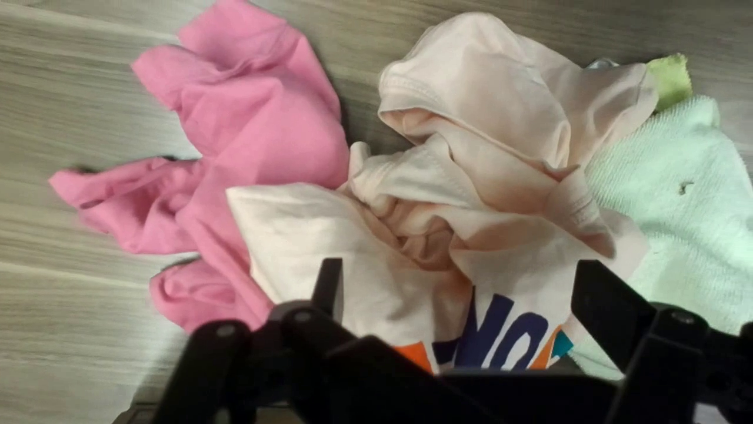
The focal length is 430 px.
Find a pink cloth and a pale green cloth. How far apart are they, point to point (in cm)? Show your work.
Pink cloth: at (242, 83), depth ≈ 23.6 cm
Pale green cloth: at (667, 175), depth ≈ 30.3 cm
Offset in the image plane ≈ 28.2 cm
Depth offset = 30.3 − 23.6 = 6.7 cm
Total distance = √(offset in the image plane² + depth offset²) = √(28.2² + 6.7²) = 29.0 cm
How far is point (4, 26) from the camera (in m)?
0.28
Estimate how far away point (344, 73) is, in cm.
30.5
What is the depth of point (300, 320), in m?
0.11
